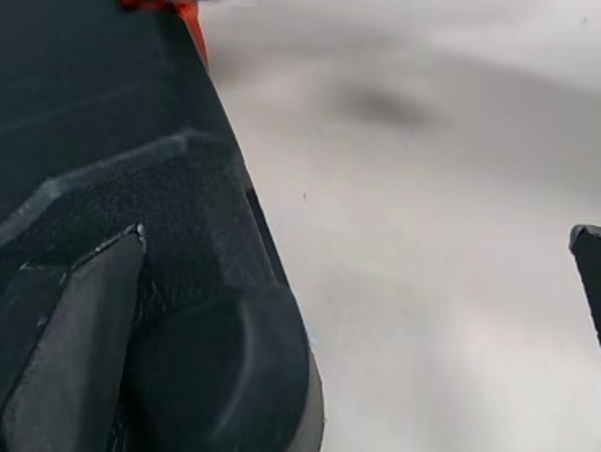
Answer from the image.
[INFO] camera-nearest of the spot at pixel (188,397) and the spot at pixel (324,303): the spot at pixel (188,397)
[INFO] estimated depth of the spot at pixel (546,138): 18.0cm
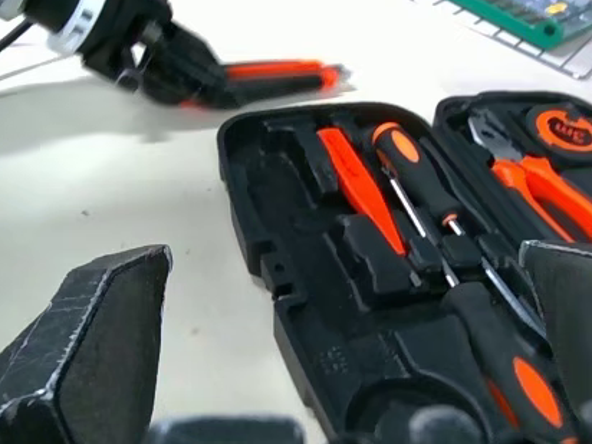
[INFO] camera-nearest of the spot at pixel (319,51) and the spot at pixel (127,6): the spot at pixel (127,6)
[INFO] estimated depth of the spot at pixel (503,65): 50.2cm
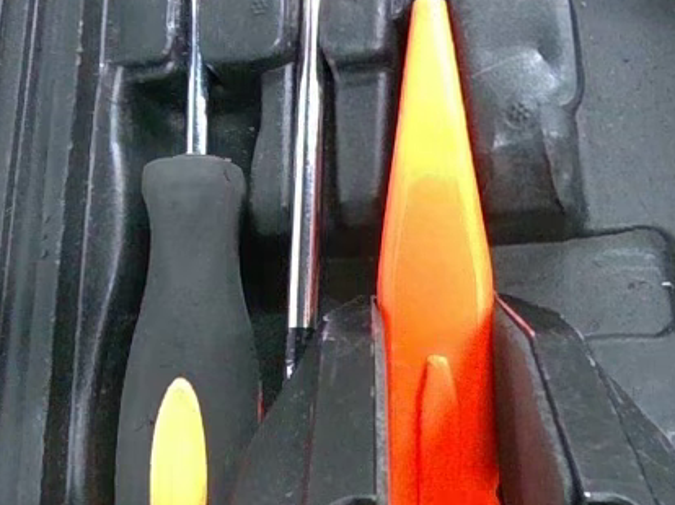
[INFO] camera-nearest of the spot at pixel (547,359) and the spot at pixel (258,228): the spot at pixel (547,359)
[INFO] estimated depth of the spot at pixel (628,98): 10.6cm
